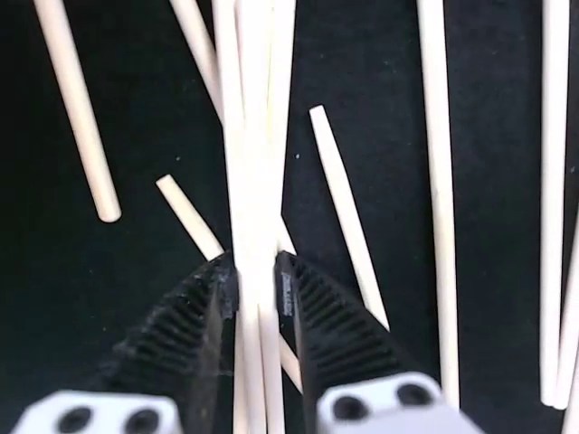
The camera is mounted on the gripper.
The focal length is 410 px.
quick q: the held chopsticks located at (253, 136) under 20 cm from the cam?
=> yes
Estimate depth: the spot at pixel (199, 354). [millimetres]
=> 90 mm
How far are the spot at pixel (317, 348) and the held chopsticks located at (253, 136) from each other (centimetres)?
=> 5.8 cm
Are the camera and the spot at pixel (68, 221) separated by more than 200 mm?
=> no
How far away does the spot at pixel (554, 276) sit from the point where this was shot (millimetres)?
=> 137 mm
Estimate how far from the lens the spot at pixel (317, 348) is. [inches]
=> 3.6 in
